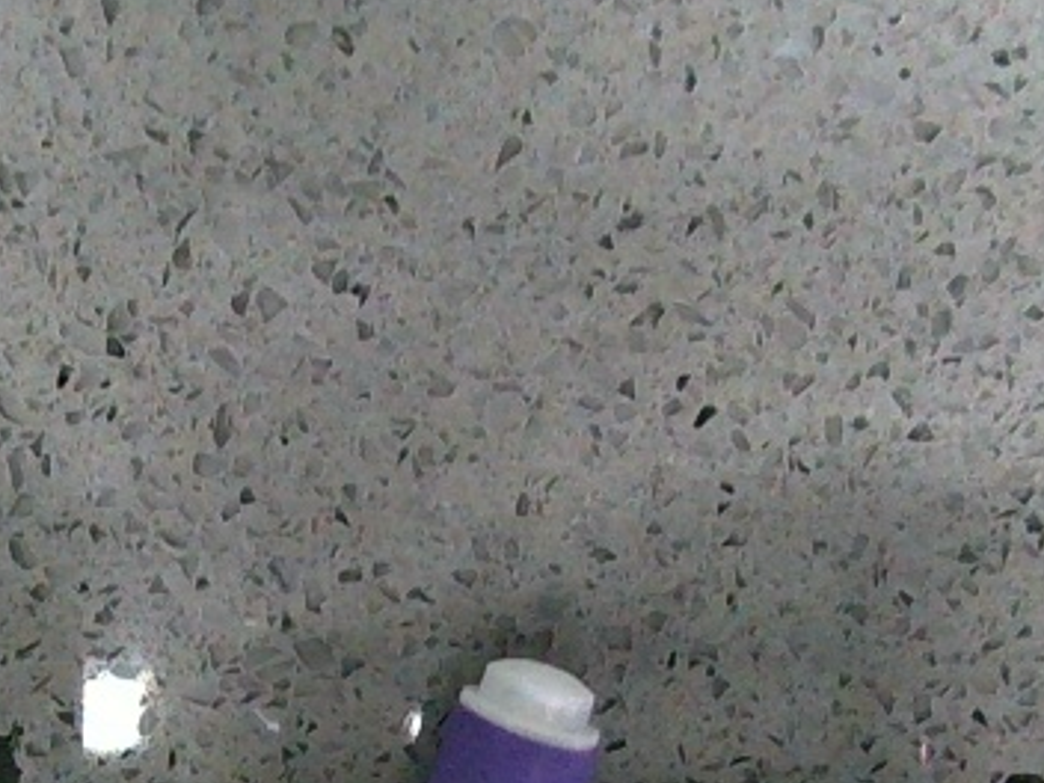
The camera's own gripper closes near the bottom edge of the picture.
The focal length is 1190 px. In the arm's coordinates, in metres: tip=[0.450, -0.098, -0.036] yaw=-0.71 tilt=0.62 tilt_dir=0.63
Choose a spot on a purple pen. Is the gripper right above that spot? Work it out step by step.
Purple pen: at (514, 769)
Spot straight below the gripper: (450, 755)
Error right in the image ≈ 0.006 m
Error up in the image ≈ -0.001 m
Image right, in the arm's axes = (cos(yaw), sin(yaw)) = (cos(-0.71), sin(-0.71)) = (0.758, -0.652)
Image up, in the arm's axes = (-sin(yaw), cos(yaw)) = (0.652, 0.758)
Move = error right × image right + error up × image up = 0.006 × (0.758, -0.652) + (-0.001) × (0.652, 0.758) = (0.004, -0.005) m
Target = tip + move = (0.450, -0.098) + (0.004, -0.005) = (0.454, -0.103) m
Distance to move = √(0.004² + (-0.005)²) = 0.006 m
Lined up (within 0.02 m)? 0.006 < 0.02, so yes
